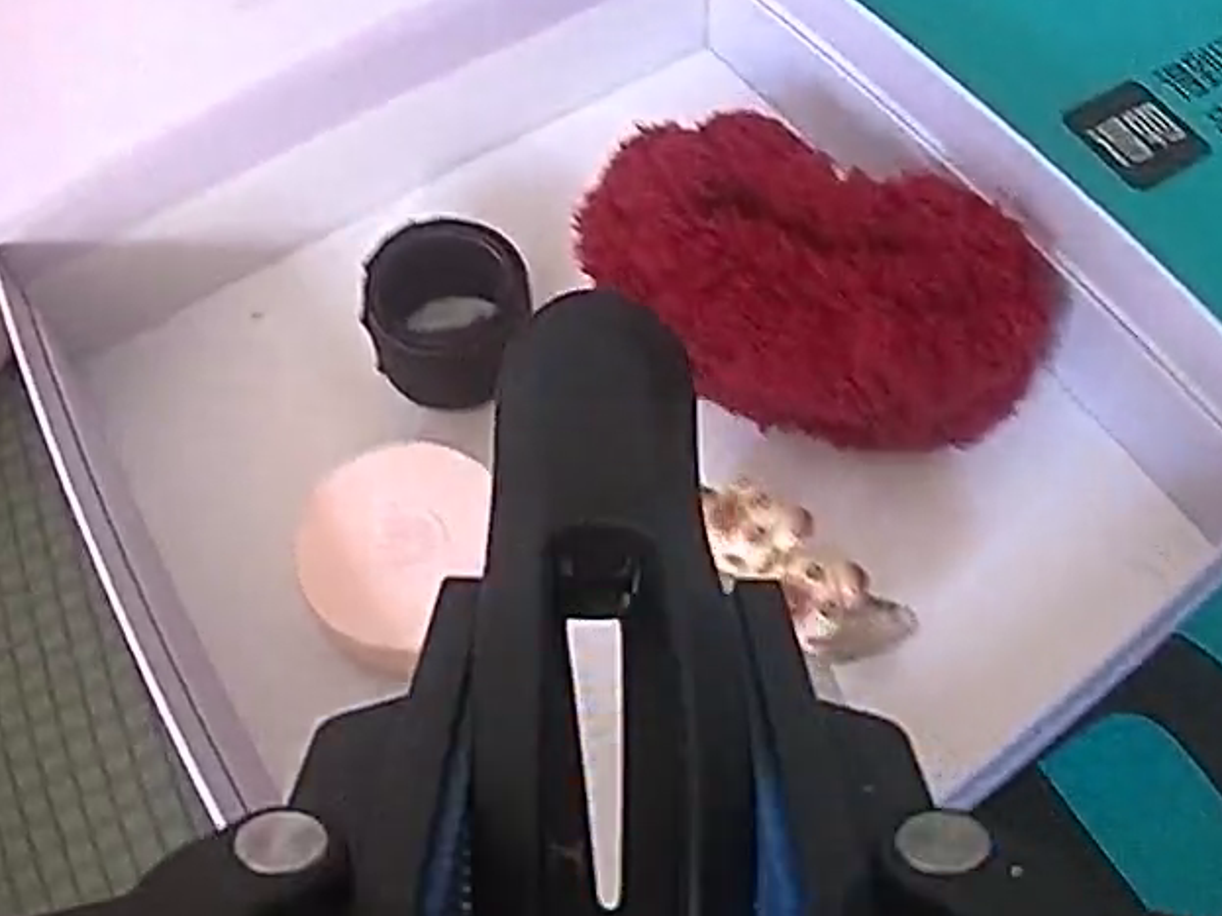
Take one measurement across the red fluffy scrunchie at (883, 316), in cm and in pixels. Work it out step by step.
True span ≈ 12.9 cm
Edge pixels: (581, 206), (1038, 367)
Span in pixels = √((1038 − 581)² + (367 − 206)²) = 485 px
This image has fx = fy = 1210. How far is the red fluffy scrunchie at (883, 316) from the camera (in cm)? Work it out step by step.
Depth = focal length × true span / span in pixels = 1210 × 12.9 / 485 = 32.2 cm
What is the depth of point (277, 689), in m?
0.30
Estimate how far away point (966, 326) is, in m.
0.30
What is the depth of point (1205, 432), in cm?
29.4
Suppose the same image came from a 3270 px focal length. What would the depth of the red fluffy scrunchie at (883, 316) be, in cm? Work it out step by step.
Depth = focal length × true span / span in pixels = 3270 × 12.9 / 485 = 87.0 cm
